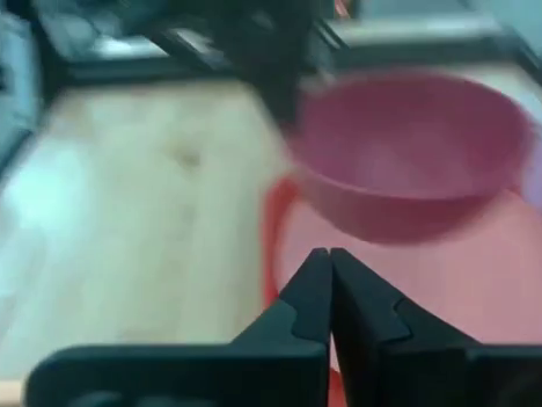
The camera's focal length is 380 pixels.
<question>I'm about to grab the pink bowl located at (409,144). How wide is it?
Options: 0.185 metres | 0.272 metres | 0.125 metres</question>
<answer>0.125 metres</answer>
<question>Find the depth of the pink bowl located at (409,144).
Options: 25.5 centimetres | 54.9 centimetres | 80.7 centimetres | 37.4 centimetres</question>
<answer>25.5 centimetres</answer>
